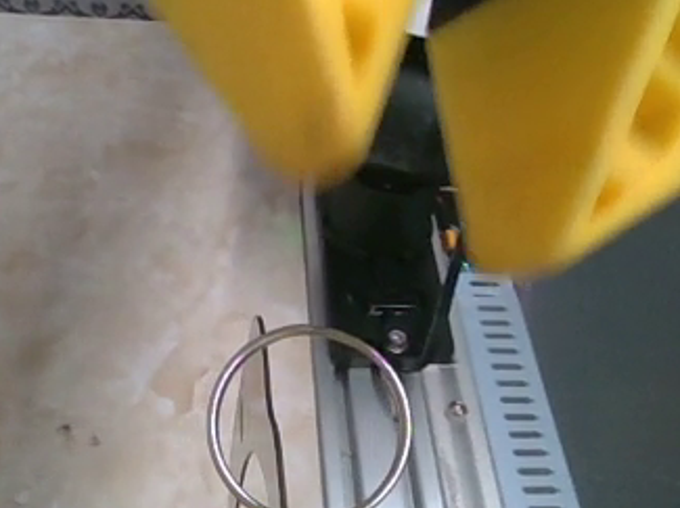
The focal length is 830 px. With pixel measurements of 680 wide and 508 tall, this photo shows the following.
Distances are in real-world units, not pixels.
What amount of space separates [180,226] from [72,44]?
216mm

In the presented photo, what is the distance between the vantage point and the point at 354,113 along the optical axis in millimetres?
90

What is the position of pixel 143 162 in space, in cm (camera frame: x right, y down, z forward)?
(-13.3, -6.2, 55.0)

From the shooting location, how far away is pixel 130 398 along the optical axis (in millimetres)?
425

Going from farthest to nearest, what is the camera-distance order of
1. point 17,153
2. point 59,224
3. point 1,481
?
point 17,153, point 59,224, point 1,481

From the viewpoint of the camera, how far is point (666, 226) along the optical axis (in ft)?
1.879

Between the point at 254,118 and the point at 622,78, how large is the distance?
54 mm

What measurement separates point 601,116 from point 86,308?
39.2 centimetres

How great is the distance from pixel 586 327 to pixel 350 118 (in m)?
0.438

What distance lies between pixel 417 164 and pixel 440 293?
0.332 ft

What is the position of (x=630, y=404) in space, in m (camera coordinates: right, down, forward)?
(0.162, 0.084, 0.464)

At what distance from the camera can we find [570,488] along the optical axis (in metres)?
0.422

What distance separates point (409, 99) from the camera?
1.341 ft

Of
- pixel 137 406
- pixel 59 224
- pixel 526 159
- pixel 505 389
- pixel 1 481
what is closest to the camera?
pixel 526 159

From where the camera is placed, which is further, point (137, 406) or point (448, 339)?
point (448, 339)

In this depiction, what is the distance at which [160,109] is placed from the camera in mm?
592

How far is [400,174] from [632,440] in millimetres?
191

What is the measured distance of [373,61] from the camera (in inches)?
3.59

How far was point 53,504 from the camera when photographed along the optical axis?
0.380 metres

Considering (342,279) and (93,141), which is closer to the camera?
(342,279)

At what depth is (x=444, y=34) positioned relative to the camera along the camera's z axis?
155mm

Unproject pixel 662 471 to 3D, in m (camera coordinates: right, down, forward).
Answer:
(0.169, 0.114, 0.436)

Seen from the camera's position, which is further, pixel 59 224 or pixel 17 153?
pixel 17 153
